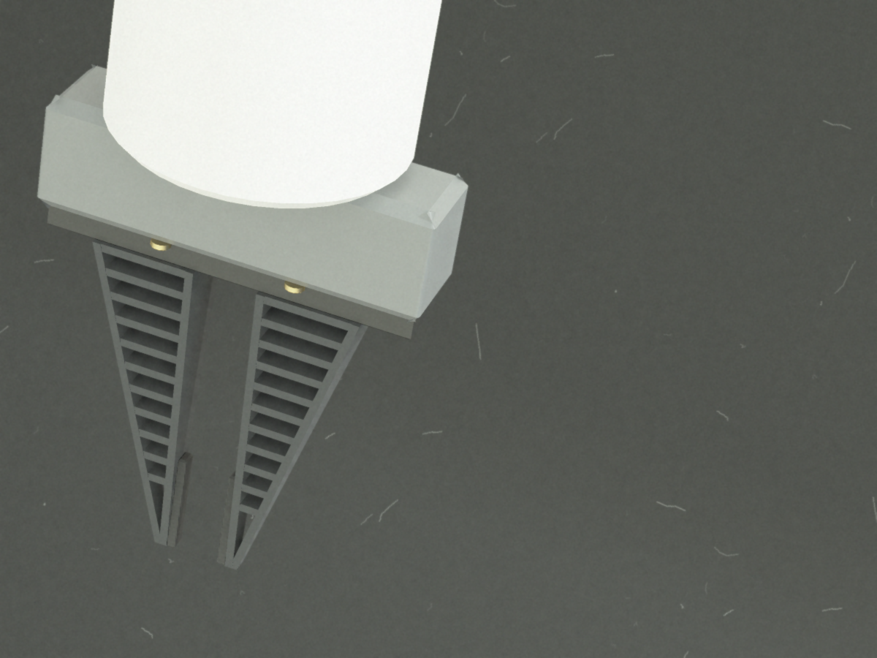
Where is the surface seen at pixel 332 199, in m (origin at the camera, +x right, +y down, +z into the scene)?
(-0.023, -0.029, 0.604)

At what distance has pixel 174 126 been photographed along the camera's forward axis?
59.5 centimetres

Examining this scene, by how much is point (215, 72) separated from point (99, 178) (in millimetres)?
63

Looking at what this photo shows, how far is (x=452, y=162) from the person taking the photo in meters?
1.73

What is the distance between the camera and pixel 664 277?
1709mm

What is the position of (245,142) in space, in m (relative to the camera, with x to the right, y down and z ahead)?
(-0.042, -0.040, 0.591)

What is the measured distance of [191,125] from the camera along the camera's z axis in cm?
59.3

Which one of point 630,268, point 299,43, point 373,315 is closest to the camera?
point 299,43

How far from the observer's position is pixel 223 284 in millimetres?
1710

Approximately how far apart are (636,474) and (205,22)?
1127 millimetres

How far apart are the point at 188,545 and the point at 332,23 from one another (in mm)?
1122

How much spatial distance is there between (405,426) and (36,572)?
0.24 metres

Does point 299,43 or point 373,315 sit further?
point 373,315

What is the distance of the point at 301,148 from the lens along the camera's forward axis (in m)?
0.59

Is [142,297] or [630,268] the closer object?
[142,297]

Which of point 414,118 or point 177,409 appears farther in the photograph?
point 177,409

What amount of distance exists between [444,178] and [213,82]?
0.223ft

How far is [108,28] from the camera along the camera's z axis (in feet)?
5.73

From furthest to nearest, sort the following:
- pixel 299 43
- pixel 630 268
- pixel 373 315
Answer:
pixel 630 268 → pixel 373 315 → pixel 299 43

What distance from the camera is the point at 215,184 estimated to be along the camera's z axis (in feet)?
1.96

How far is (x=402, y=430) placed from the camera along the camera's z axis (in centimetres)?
168.9

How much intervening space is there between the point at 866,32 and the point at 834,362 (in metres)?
0.22

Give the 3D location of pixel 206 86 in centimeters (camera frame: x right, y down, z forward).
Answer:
(-5.0, -5.2, 58.7)
